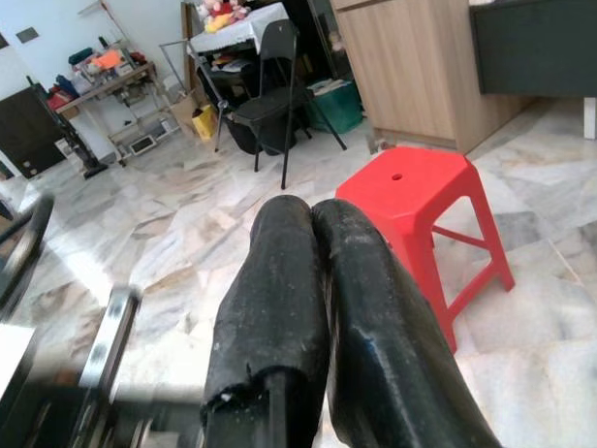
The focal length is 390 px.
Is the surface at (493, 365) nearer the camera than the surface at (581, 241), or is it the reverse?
the surface at (493, 365)
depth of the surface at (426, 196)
around 83.4 centimetres
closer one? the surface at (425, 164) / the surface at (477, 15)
the surface at (425, 164)
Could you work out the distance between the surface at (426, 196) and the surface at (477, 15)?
around 95.9 centimetres
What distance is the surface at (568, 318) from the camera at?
around 94.1 centimetres
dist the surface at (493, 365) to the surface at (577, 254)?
around 42.1 centimetres
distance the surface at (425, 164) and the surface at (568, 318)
around 52.1 centimetres
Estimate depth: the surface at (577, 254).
around 106.1 centimetres
